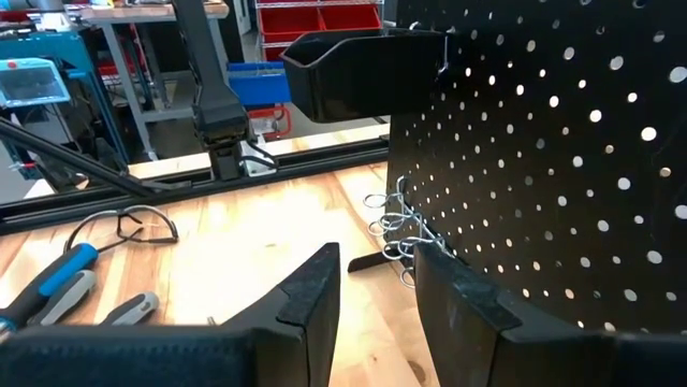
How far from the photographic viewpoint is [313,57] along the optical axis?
30.1 cm

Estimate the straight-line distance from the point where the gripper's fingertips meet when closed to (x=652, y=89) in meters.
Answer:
0.143

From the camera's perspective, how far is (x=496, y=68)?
224mm

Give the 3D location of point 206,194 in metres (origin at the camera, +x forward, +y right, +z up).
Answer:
(0.604, -0.241, 0.002)

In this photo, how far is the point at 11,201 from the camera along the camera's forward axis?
55.8 cm

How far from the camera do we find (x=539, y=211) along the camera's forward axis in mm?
216

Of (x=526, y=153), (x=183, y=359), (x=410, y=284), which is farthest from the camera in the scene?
(x=410, y=284)

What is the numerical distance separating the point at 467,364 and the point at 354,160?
620mm

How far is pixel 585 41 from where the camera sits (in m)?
0.169

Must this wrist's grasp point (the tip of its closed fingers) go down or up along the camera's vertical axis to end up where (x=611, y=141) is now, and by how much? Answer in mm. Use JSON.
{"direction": "up", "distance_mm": 45}

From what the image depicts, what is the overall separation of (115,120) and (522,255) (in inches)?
96.67

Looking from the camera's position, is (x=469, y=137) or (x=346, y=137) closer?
(x=469, y=137)

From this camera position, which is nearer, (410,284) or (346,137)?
(410,284)

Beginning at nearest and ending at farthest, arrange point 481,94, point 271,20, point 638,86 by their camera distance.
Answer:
point 638,86, point 481,94, point 271,20

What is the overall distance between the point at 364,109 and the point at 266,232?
322mm

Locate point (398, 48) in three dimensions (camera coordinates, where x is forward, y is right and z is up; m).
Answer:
(0.232, 0.036, 0.098)

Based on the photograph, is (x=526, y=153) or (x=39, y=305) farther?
(x=39, y=305)

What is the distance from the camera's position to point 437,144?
30.5 cm

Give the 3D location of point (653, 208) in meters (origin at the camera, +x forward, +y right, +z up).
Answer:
(0.157, 0.141, -0.006)

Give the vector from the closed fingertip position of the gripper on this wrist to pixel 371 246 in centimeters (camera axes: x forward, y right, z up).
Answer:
(37.7, 2.8, -5.3)

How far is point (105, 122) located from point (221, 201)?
1993 mm

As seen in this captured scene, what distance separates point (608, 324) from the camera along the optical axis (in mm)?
186

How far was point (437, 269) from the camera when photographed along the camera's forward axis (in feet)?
0.278

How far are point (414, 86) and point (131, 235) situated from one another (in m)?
0.467

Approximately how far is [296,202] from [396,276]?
225 mm

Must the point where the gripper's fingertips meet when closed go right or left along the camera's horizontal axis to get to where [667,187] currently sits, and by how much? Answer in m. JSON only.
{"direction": "right", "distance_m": 0.131}

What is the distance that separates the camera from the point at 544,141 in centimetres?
20.2
